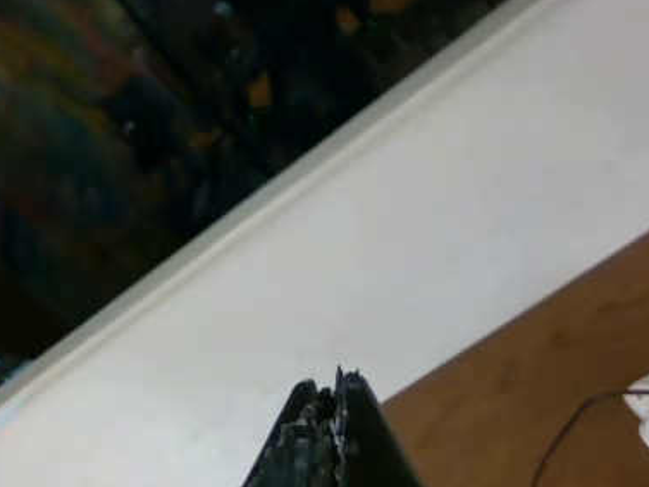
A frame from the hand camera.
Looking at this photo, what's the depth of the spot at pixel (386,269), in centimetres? 75.9 centimetres
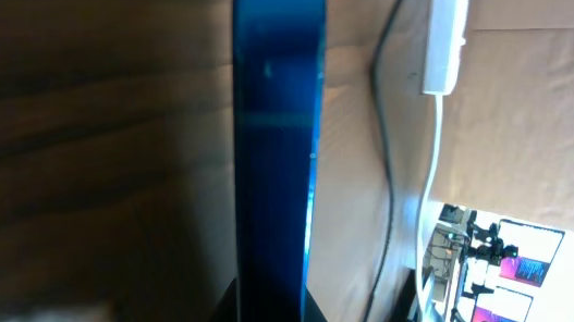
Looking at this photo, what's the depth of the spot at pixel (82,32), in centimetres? 7.5 centimetres
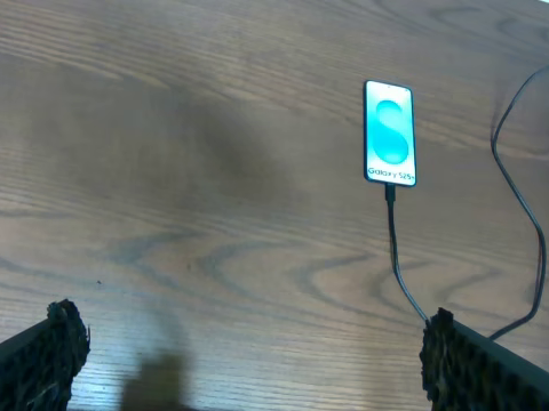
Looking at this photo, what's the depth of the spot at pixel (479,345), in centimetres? 8.0 centimetres
